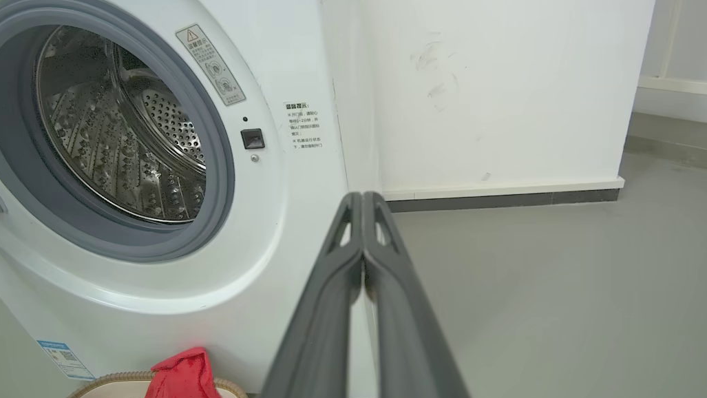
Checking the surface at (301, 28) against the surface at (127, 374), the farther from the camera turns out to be the surface at (127, 374).
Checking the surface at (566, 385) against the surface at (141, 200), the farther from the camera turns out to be the surface at (141, 200).
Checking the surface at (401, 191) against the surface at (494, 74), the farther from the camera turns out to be the surface at (401, 191).
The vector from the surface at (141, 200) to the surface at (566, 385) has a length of 875 mm.
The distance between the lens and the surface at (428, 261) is 885 mm.
